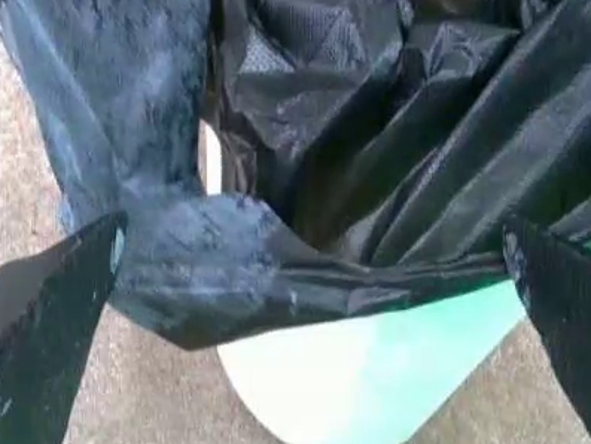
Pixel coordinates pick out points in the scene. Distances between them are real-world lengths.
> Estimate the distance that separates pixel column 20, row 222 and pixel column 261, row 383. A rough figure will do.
Approx. 0.25 metres
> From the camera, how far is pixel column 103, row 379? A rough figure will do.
Approx. 0.36 metres
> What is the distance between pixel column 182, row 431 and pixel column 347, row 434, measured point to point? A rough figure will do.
Approx. 0.12 metres
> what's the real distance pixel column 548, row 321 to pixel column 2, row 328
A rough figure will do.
Approx. 0.11 metres
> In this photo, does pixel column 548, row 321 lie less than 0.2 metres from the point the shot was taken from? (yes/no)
Yes
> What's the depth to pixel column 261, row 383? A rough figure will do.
Approx. 0.33 metres
